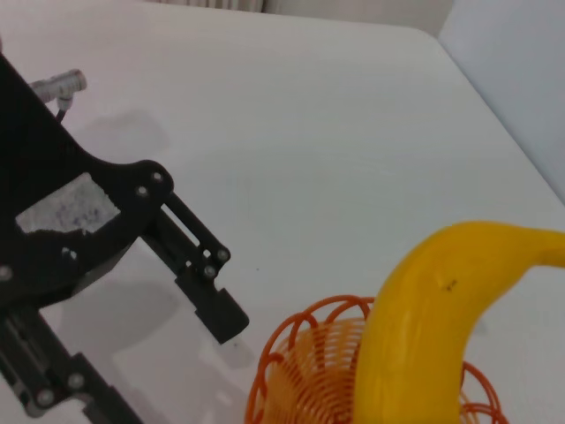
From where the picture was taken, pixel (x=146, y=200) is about 16.2 centimetres away.
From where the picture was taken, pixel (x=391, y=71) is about 52.1 centimetres away.
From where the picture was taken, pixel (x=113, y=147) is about 36.3 centimetres away.
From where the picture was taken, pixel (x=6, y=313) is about 13.3 centimetres away.
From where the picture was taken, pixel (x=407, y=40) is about 57.3 centimetres away.
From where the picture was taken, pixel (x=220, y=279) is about 30.9 centimetres away.
